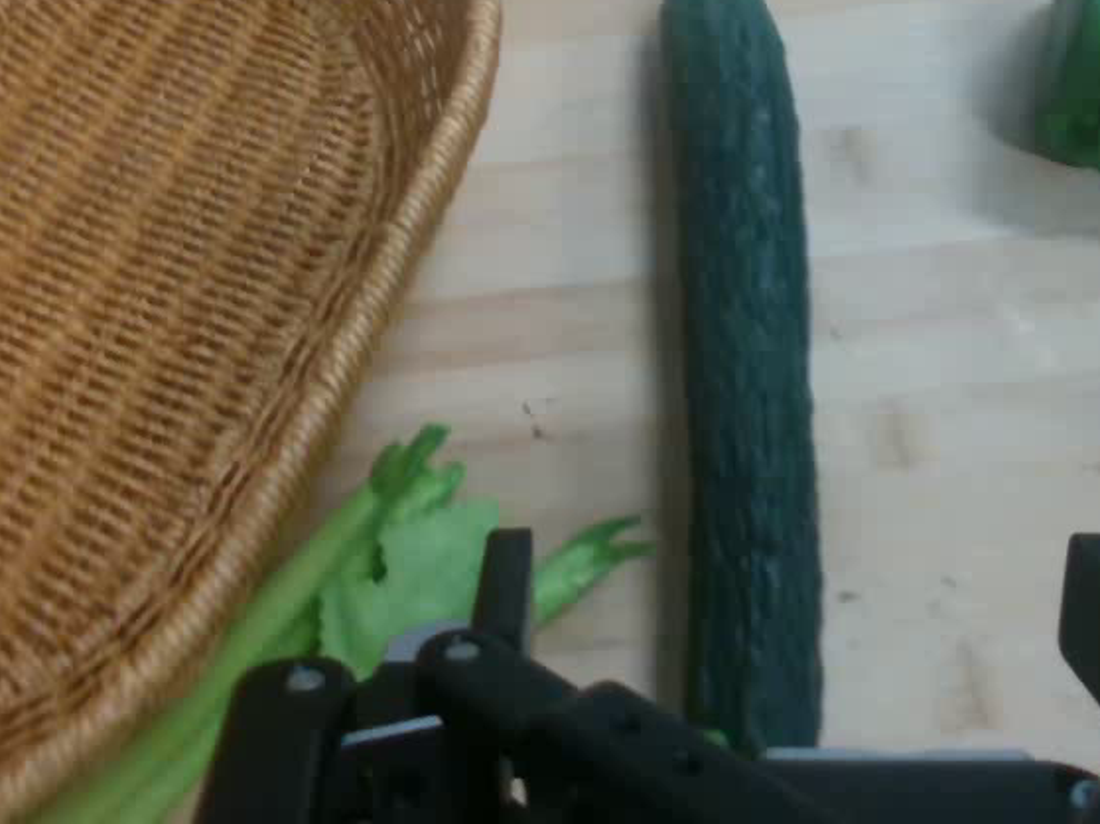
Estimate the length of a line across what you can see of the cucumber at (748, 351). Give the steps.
Actual size: about 3.2 cm
Opposite edges: (687, 354), (807, 349)
Size in pixels = sqrt((807 - 687)^2 + (354 - 349)^2) = 120 px
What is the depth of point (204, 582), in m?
0.262
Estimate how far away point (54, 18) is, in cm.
41.1
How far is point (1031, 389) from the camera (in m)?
0.351
